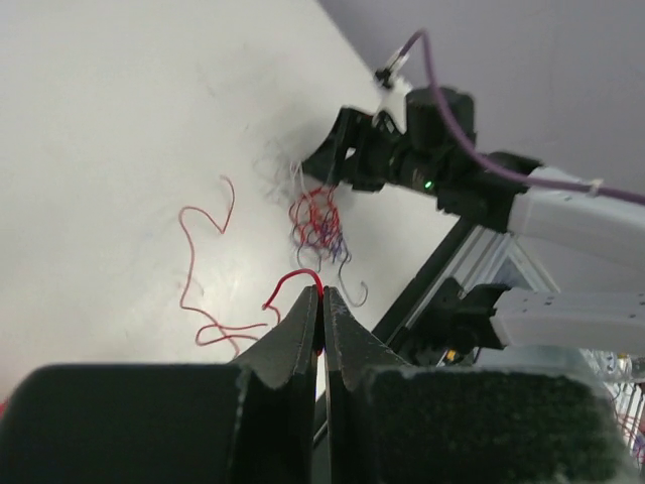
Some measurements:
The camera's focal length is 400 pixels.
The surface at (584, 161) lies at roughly 63.8 centimetres from the camera.
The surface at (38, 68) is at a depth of 45.6 centimetres.
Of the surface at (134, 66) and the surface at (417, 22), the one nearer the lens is the surface at (134, 66).
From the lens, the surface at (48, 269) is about 41.7 centimetres away.
